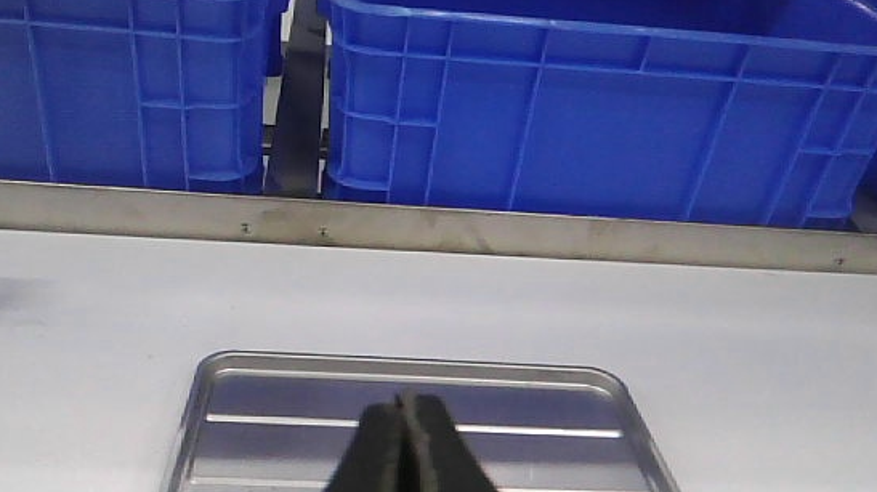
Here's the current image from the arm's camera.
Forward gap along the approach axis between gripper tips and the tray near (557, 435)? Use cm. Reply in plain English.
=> Projected onto the approach axis, the distance from the fingertips to the tray comes to 25.2 cm.
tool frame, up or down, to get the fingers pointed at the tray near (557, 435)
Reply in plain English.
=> To aim directly at the tray near (557, 435), the end effector must shift, in its own frame, down.
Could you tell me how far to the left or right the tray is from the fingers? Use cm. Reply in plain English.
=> The arm's lateral step to align the jaws with the tray is 8.2 cm to the right.
